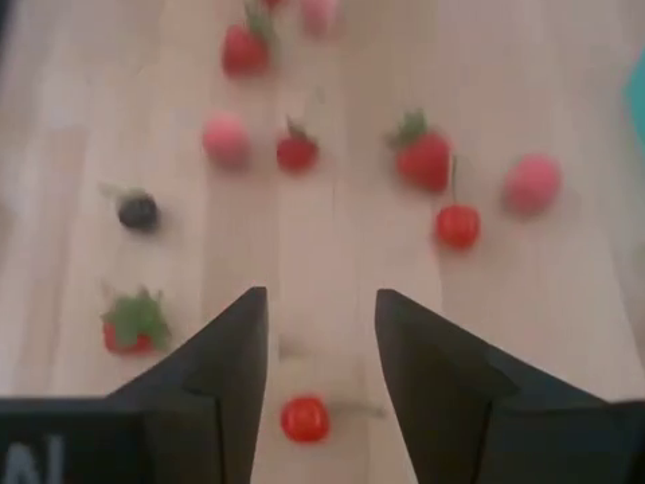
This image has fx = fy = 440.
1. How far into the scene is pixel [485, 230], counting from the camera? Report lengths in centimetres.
26.5
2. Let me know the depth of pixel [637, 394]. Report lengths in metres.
0.231
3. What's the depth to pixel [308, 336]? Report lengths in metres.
0.251
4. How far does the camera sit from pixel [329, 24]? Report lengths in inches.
12.5
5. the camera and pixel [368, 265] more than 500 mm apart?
No.
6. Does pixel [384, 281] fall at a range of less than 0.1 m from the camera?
No.
